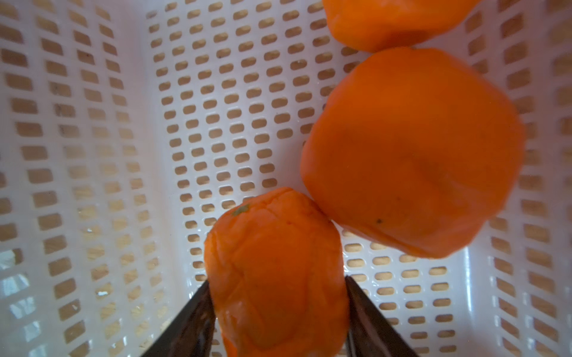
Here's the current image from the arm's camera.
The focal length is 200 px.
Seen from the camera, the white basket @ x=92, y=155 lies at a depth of 11.0 cm.
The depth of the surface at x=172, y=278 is 14.7 cm.
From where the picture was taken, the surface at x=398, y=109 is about 6.2 cm away.
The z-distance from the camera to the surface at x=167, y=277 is 14.4 cm.
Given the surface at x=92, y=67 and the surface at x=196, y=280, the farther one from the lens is the surface at x=196, y=280.
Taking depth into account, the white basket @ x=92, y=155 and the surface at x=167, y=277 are 8.9 cm apart.
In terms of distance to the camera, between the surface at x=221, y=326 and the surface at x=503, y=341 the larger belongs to the surface at x=503, y=341.
